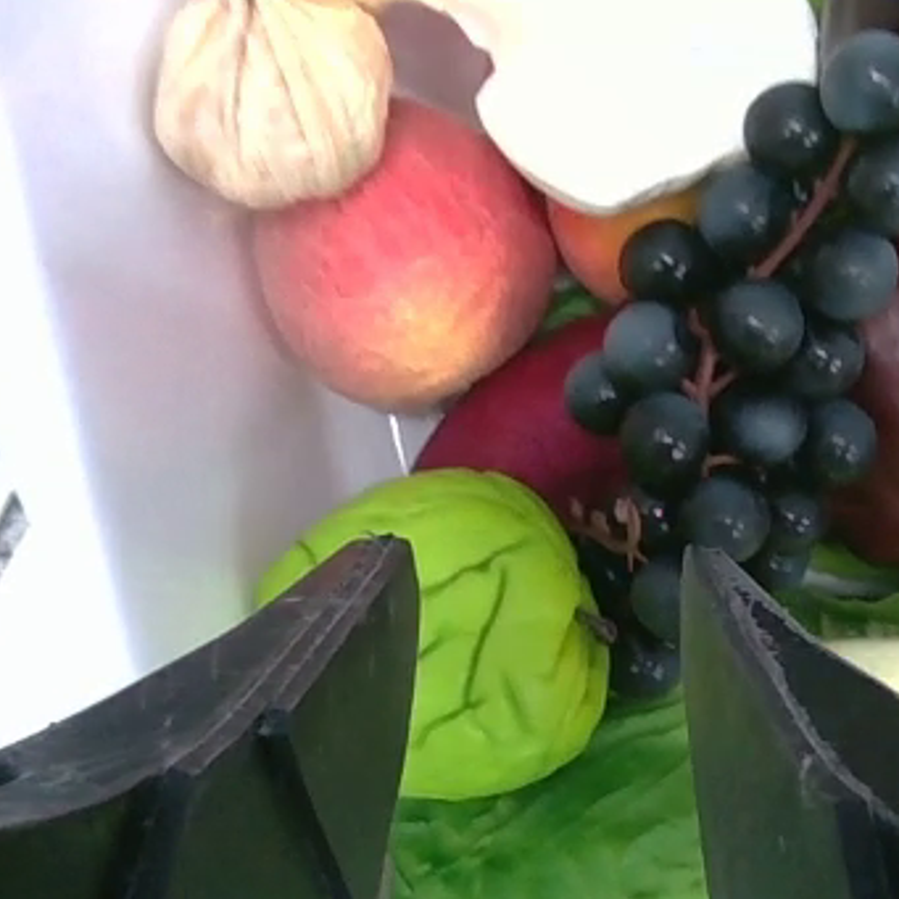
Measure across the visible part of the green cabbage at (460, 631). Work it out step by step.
Actual size ≈ 6.3 cm
Endpoints: (359, 498), (560, 762)
Apparent size = √((560 - 359)² + (762 - 498)²) = 332 px
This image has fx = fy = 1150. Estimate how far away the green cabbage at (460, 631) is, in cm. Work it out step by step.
Depth = focal length · actual size / apparent size = 1150 · 6.3 / 332 = 21.8 cm
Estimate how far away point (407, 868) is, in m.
0.233
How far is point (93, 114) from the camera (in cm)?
20.7
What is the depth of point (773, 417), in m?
0.225
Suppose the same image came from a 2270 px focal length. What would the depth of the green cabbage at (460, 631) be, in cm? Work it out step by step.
Depth = focal length · actual size / apparent size = 2270 · 6.3 / 332 = 43.1 cm
